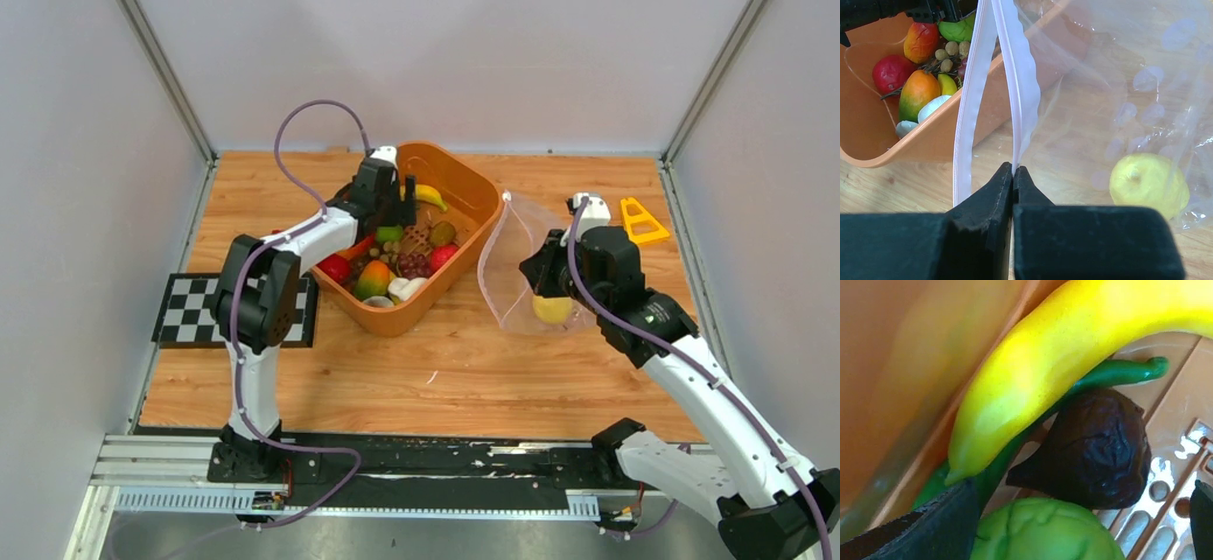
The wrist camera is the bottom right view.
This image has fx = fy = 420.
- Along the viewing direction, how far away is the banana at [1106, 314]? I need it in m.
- The camera is 0.17 m from the banana at [1106, 314].
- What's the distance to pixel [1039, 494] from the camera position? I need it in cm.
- 19 cm or so.
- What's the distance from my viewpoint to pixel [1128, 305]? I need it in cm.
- I'd say 17 cm.
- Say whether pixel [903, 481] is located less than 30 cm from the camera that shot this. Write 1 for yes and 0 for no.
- 1
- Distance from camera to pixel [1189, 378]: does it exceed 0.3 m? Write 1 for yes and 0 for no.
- 0
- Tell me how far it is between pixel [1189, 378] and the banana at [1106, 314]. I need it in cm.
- Looks like 6 cm.
